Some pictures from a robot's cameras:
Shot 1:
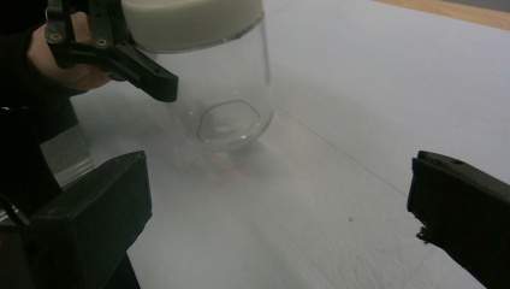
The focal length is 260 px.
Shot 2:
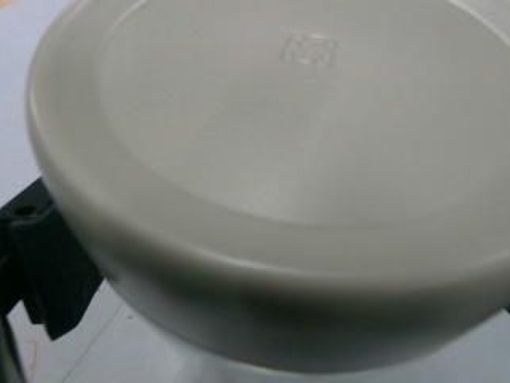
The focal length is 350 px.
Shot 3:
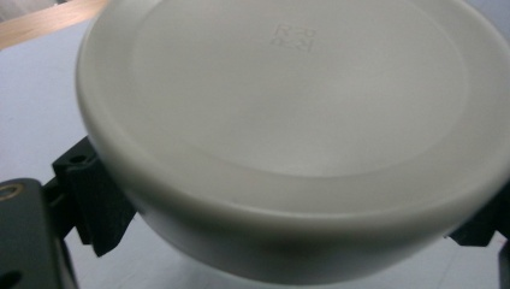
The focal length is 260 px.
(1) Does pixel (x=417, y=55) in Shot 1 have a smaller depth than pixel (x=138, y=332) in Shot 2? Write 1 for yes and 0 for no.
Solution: 0
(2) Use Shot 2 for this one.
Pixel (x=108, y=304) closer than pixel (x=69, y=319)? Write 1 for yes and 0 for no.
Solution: 0
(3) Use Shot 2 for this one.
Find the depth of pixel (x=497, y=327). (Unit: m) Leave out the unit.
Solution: 0.187
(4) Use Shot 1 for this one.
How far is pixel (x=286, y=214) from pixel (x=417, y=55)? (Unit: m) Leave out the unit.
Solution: 0.271
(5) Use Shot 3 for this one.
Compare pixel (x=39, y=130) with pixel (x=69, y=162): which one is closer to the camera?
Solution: pixel (x=69, y=162)
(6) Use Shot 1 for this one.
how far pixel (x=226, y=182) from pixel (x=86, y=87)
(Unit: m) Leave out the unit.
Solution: 0.166
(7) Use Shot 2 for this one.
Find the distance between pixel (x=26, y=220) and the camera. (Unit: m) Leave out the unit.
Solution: 0.068
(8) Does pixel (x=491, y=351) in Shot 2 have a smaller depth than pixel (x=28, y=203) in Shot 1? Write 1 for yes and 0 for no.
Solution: 1
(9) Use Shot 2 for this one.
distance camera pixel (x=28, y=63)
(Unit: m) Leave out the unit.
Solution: 0.295
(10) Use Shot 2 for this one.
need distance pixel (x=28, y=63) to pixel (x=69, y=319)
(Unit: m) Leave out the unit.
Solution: 0.298
